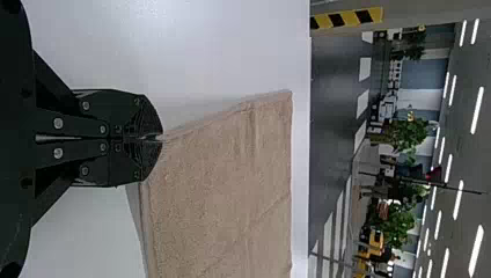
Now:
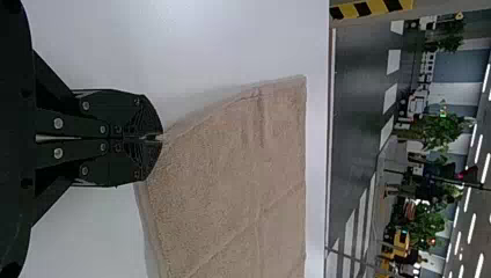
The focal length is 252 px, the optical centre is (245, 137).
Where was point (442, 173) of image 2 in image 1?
[411, 173]
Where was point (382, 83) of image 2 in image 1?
[355, 90]
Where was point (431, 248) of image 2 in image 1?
[403, 245]
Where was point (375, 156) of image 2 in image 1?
[350, 160]
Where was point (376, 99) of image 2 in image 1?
[350, 104]
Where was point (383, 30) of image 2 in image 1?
[355, 40]
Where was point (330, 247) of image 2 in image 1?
[310, 250]
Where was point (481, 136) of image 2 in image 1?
[443, 138]
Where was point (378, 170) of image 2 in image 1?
[353, 173]
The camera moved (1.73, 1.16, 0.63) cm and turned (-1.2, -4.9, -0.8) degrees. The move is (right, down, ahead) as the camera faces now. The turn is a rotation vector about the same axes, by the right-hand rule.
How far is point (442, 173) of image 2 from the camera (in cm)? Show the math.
Match in image 1: (411, 173)
Lens distortion: small
Without the rotation = (411, 173) rotated by (1.2, 4.9, 0.8) degrees = (443, 172)
Parallax in x = 443 − 442 = 1 px, too small to triangulate
Depth ≈ 552.4 cm
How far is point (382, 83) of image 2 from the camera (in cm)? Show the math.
Match in image 1: (355, 90)
Lens distortion: small
Without the rotation = (355, 90) rotated by (1.2, 4.9, 0.8) degrees = (383, 84)
Parallax in x = 383 − 382 = 1 px, too small to triangulate
Depth ≈ 546.1 cm
